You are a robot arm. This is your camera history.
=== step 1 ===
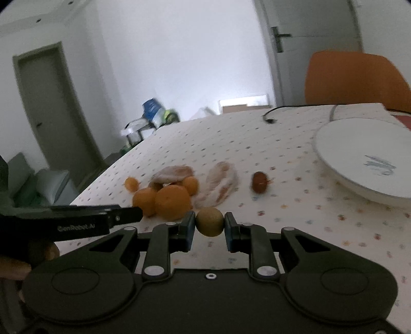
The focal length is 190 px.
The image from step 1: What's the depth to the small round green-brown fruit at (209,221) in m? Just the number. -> 0.12
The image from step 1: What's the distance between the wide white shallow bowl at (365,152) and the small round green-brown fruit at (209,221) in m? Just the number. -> 0.26
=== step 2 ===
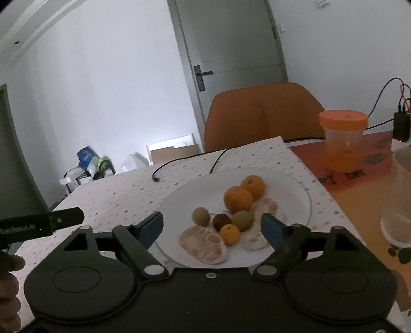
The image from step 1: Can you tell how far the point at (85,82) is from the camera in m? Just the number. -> 1.96
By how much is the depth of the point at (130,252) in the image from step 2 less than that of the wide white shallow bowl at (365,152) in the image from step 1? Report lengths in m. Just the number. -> 0.15
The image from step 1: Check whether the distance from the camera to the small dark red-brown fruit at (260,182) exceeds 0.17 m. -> Yes.
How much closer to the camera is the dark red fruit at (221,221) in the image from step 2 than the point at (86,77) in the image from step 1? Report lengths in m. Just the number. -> 1.68
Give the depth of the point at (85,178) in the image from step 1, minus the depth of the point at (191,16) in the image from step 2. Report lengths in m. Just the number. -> 0.98
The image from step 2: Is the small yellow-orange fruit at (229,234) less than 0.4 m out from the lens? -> Yes.
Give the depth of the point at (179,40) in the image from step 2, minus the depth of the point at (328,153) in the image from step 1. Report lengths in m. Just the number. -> 1.13
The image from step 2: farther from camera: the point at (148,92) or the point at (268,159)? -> point at (148,92)
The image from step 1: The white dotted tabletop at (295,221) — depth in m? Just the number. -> 0.17
